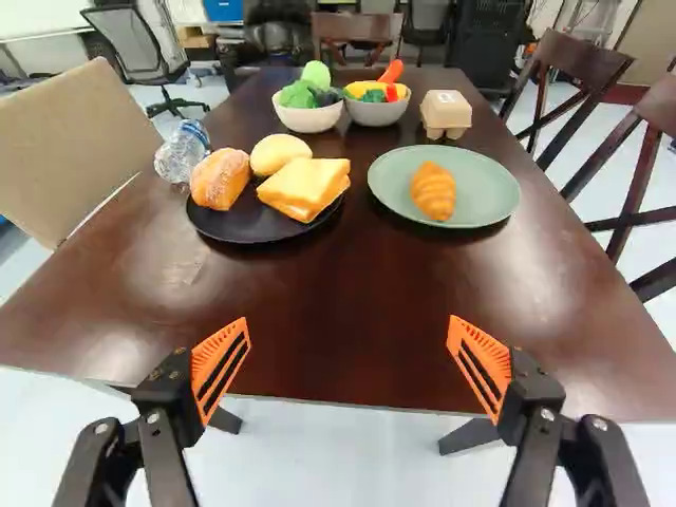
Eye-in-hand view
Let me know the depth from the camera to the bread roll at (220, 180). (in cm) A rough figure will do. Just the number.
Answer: 38
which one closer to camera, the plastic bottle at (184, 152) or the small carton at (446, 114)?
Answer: plastic bottle
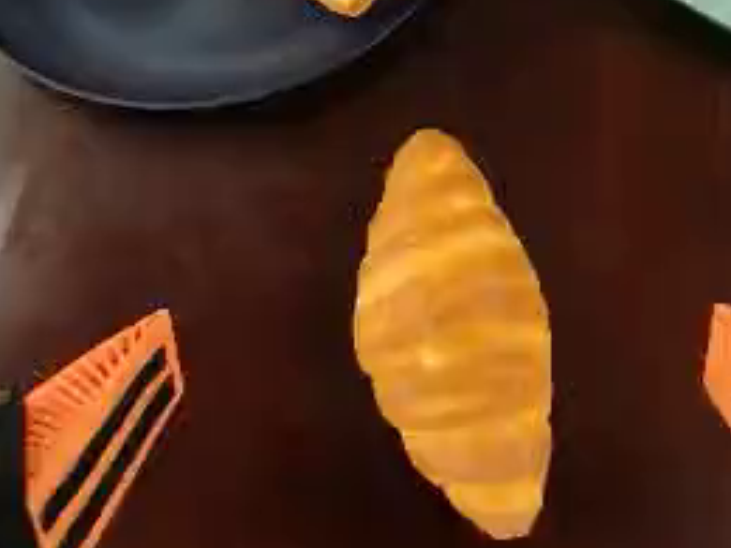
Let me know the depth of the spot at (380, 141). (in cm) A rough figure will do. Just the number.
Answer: 28
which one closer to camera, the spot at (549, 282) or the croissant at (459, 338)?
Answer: croissant at (459, 338)
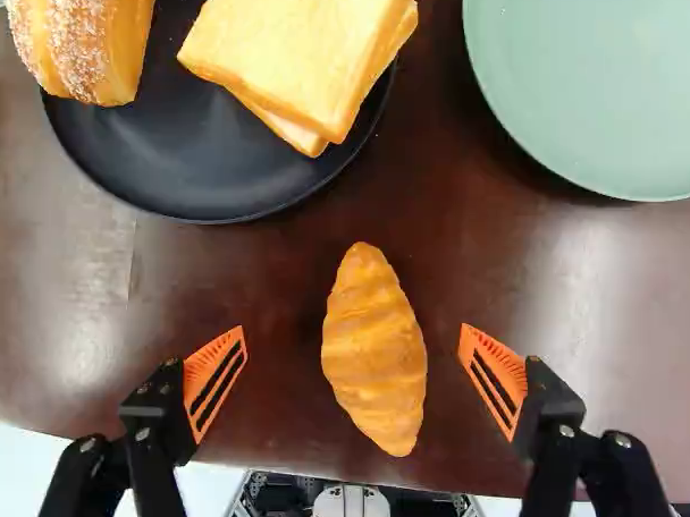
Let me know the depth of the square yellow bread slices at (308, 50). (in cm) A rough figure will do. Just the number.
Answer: 15
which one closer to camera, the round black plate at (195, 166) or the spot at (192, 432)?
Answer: spot at (192, 432)
